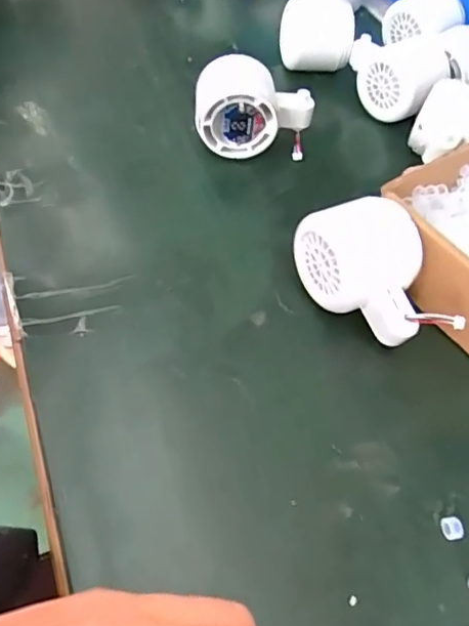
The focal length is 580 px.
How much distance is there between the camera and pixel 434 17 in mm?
492

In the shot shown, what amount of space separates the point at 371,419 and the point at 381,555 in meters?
0.07

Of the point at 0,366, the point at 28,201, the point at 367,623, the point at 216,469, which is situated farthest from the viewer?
the point at 0,366

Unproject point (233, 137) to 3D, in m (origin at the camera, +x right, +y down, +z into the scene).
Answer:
(0.000, -0.127, 0.412)

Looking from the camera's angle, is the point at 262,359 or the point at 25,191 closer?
the point at 262,359

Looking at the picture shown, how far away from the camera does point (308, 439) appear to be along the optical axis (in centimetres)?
29.7

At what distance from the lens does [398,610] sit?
25.5 centimetres

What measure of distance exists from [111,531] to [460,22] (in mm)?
489

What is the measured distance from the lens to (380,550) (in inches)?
10.58

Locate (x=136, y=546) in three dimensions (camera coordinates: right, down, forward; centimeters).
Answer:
(-4.1, 9.7, 25.0)

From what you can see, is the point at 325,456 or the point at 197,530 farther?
the point at 325,456

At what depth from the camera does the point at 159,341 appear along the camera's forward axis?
0.32 meters

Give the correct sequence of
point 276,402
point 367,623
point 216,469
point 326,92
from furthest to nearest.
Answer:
point 326,92 → point 276,402 → point 216,469 → point 367,623

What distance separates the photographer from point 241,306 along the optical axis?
13.54 inches

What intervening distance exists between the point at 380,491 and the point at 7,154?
318 millimetres

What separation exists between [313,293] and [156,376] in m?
0.10

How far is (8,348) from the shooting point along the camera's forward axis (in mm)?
999

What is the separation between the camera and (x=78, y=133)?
16.62 inches

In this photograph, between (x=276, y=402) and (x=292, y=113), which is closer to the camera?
(x=276, y=402)

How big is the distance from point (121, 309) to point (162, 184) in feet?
0.39

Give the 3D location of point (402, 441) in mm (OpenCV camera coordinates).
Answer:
(86, 65, 302)

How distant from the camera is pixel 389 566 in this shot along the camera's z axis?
0.27 meters

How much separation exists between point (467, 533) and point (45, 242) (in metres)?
0.28
